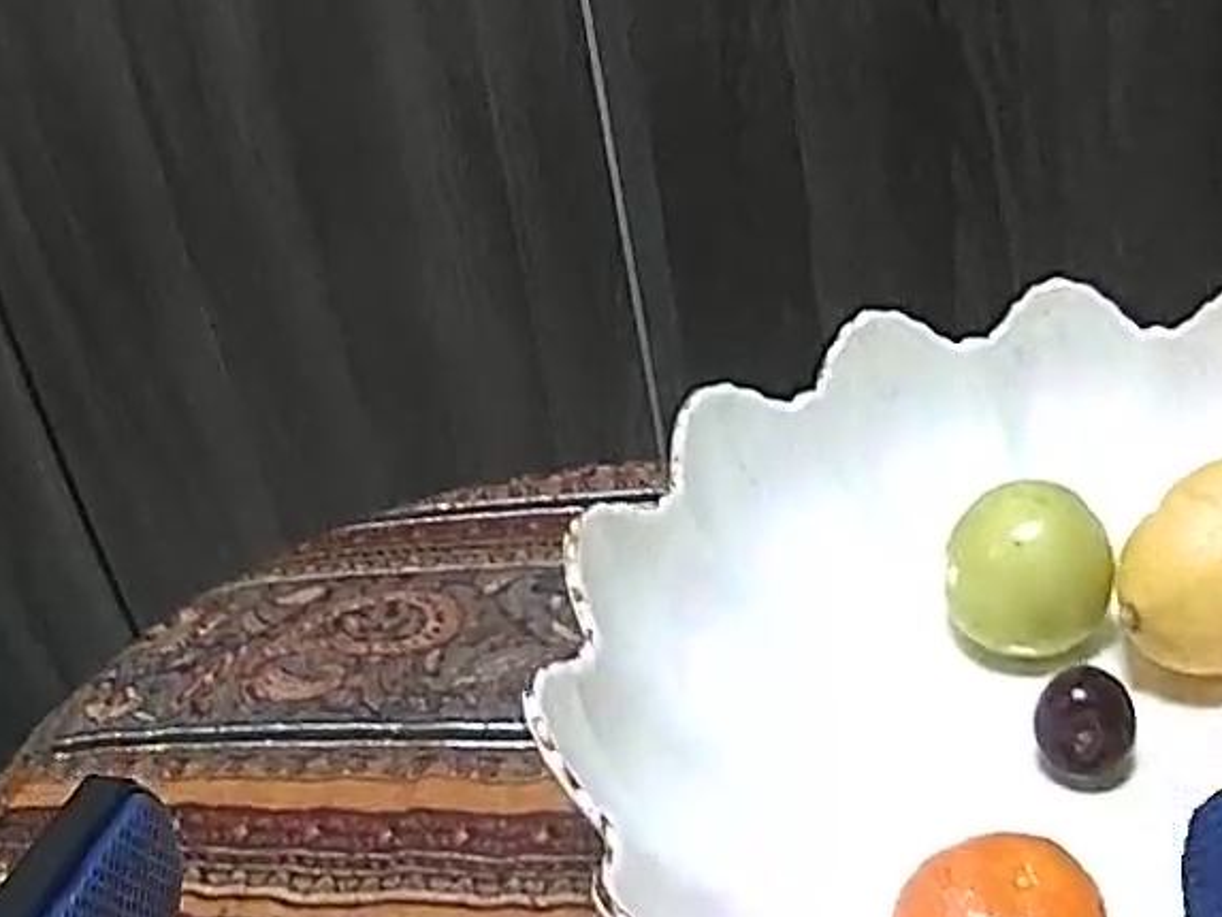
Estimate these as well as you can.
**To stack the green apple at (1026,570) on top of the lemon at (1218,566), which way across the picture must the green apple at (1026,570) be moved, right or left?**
right

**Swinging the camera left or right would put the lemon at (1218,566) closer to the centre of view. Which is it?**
right

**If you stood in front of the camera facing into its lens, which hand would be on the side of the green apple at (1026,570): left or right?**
left

